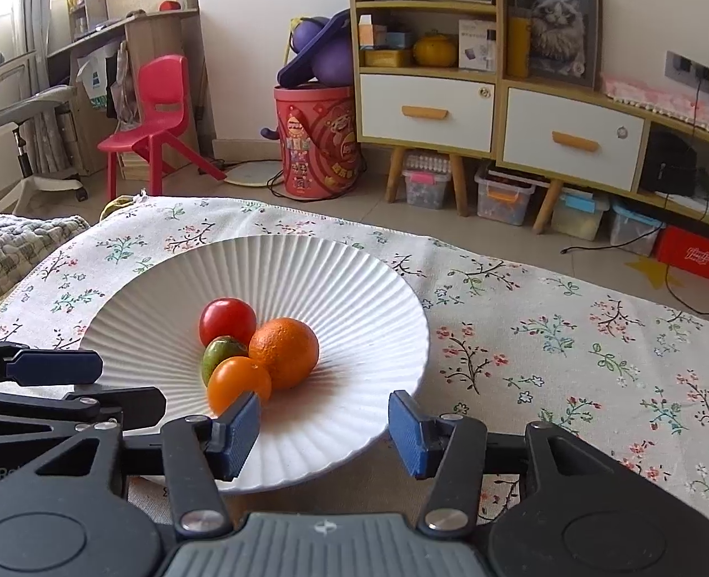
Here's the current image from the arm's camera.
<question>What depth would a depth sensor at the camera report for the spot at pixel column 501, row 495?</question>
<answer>18 centimeters.</answer>
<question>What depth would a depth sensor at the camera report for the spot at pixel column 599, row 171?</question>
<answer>89 centimeters.</answer>
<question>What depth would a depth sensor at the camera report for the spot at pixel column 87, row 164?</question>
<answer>166 centimeters.</answer>
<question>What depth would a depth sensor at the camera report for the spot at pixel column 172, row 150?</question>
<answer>143 centimeters.</answer>
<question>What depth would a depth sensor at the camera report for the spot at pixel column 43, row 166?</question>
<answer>152 centimeters.</answer>
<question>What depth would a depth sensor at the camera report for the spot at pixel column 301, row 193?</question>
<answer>128 centimeters.</answer>
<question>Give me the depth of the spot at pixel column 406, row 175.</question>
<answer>117 centimeters.</answer>
